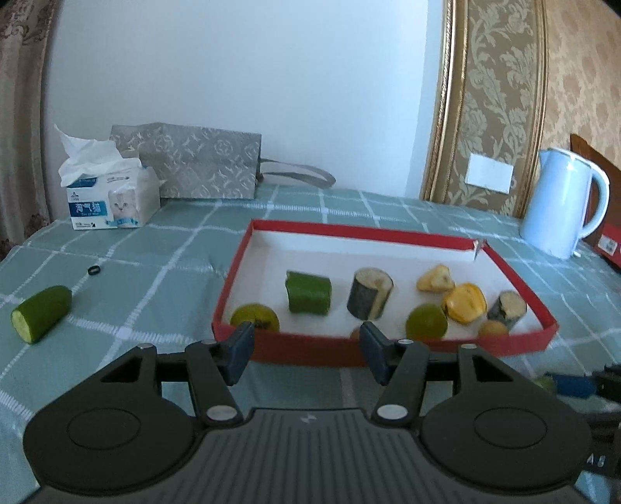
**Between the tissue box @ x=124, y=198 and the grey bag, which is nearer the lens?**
The tissue box.

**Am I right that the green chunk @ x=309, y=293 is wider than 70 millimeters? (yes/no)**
No.

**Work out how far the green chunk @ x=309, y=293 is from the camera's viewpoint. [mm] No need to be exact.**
239 millimeters.

